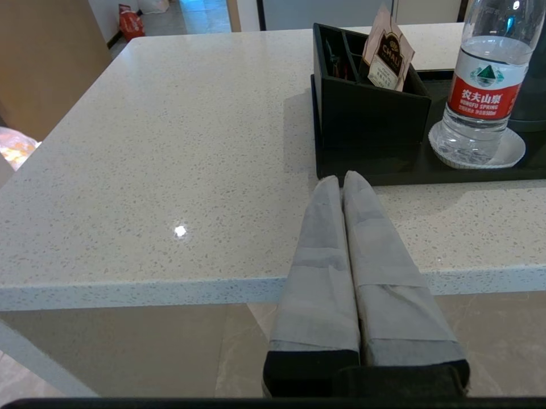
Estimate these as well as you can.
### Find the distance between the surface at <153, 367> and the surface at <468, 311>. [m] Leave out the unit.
0.961

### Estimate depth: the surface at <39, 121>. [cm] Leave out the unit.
198.8

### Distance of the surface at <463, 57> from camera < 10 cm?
No.

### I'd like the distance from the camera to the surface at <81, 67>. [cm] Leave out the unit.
238.6

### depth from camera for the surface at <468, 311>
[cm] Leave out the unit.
113.8

